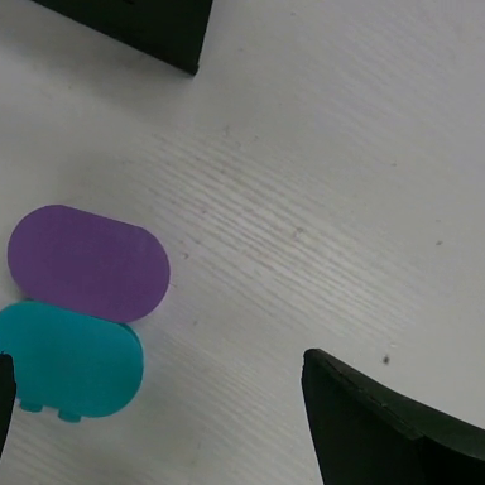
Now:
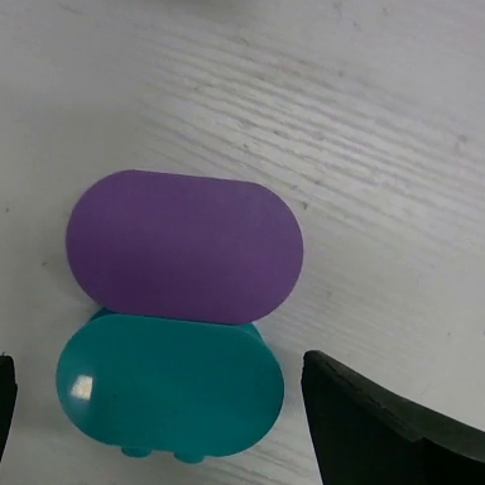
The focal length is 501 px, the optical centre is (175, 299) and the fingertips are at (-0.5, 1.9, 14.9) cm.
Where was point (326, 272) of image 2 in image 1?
[196, 306]
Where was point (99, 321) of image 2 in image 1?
[17, 305]
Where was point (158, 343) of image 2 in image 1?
[59, 326]
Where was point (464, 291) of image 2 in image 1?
[291, 336]
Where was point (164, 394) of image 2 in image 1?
[58, 365]
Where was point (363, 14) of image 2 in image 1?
[242, 137]
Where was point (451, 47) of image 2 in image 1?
[297, 169]
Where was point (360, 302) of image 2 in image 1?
[217, 333]
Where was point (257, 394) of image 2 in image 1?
[124, 374]
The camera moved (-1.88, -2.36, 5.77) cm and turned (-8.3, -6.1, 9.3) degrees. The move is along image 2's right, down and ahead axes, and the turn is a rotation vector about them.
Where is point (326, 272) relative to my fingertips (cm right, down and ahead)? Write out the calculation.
Same point in image 1: (196, 306)
Lens distortion: small
Corrected for the turn = (196, 306) rotated by (8.3, 6.1, -9.3) degrees = (245, 225)
Disparity in x = 245 - 326 = -81 px
Pixels from centre = 245 - 175 = 70 px
Depth = (focal length * move right - pixels from centre * move ahead) / disparity = (501 * (-1.88) - 70 * 5.77) / (-81) = (-941.88 - 403.9) / (-81) = -1345.78 / (-81) = 16.6 cm
Right of the camera = (x - centre x) * depth / focal length = (326 - 175) * 16.6 / 501 = 5.0 cm
Down from the camera = (y - centre y) * depth / focal length = (272 - 299) * 16.6 / 501 = -0.9 cm
From the fingertips = (right, down, depth) - fingertips = (5.0, -0.9, 16.6) - (-0.5, 1.9, 14.9) = (5.5, -2.8, 1.7) cm
Is that point where the fingertips would close? no
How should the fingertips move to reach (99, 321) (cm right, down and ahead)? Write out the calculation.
Same point in image 1: (17, 305)
Lens distortion: small
Corrected for the turn = (17, 305) rotated by (8.3, 6.1, -9.3) degrees = (70, 254)
Disparity in y = 254 - 321 = -67 px
Pixels from centre = 254 - 299 = -45 px
Depth = (focal length * move down - pixels from centre * move ahead) / disparity = (501 * (-2.36) - (-45) * 5.77) / (-67) = (-1182.36 - (-259.65)) / (-67) = -922.71 / (-67) = 13.8 cm
Right of the camera = (x - centre x) * depth / focal length = (99 - 175) * 13.8 / 501 = -2.1 cm
Down from the camera = (y - centre y) * depth / focal length = (321 - 299) * 13.8 / 501 = 0.6 cm
From the fingertips = (right, down, depth) - fingertips = (-2.1, 0.6, 13.8) - (-0.5, 1.9, 14.9) = (-1.6, -1.3, -1.1) cm
Is that point where the fingertips would close? maybe
